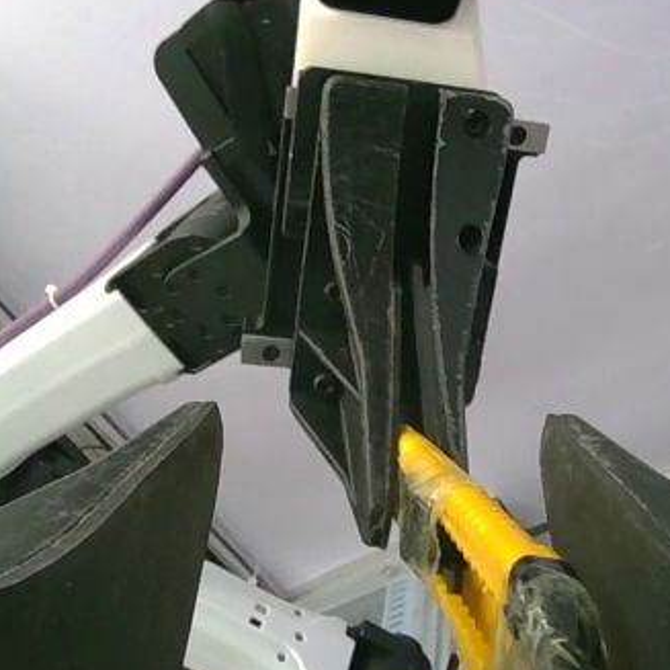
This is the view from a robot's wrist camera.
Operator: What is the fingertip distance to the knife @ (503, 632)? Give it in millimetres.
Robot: 54 mm
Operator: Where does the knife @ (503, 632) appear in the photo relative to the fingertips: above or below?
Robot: below
